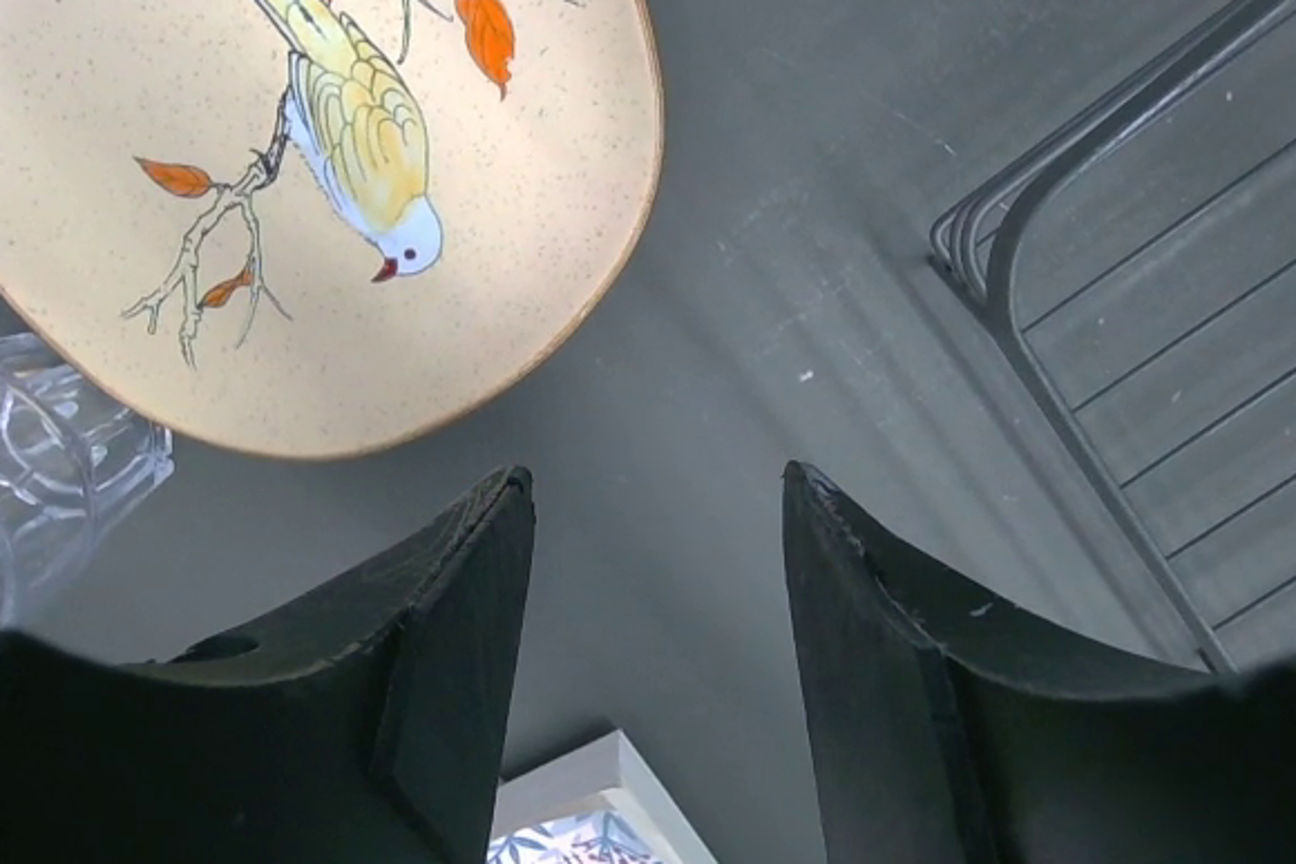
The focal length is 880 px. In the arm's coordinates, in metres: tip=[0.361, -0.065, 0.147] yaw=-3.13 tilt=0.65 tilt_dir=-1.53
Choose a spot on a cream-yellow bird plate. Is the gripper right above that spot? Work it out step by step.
Cream-yellow bird plate: at (291, 114)
Going straight down, the gripper lands at: (668, 347)
Offset right in the image: about -0.107 m
Offset up in the image: about 0.071 m
Image right, in the arm's axes = (cos(yaw), sin(yaw)) = (cos(-3.13), sin(-3.13)) = (-1.000, -0.012)
Image up, in the arm's axes = (-sin(yaw), cos(yaw)) = (0.012, -1.000)
Move = offset right * image right + offset up * image up = -0.107 * (-1.000, -0.012) + 0.071 * (0.012, -1.000) = (0.108, -0.070) m
Target = tip + move = (0.361, -0.065) + (0.108, -0.070) = (0.469, -0.135) m
Length of the move = sqrt(0.108^2 + (-0.070)^2) = 0.129 m
Lined up (within 0.02 m)? 0.129 >= 0.02, so no
